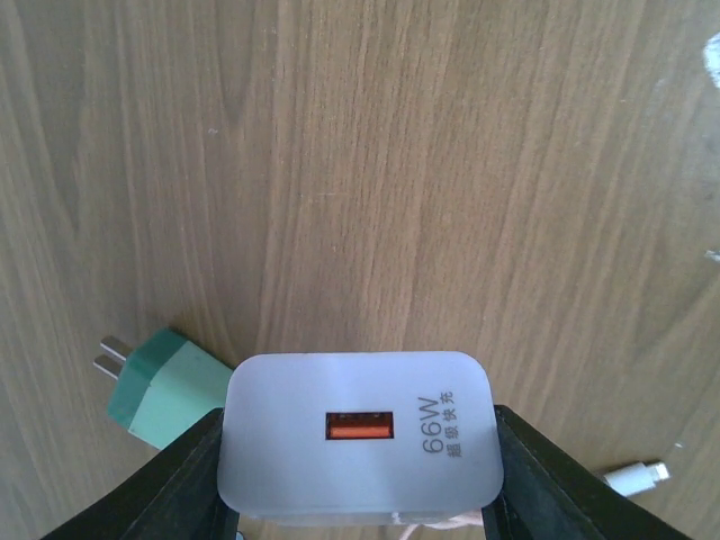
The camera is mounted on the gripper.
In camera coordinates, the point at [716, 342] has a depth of 0.138 m.
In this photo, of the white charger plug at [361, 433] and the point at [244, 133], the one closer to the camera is the white charger plug at [361, 433].
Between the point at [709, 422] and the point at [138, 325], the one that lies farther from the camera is the point at [138, 325].
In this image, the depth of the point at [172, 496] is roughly 0.063 m.
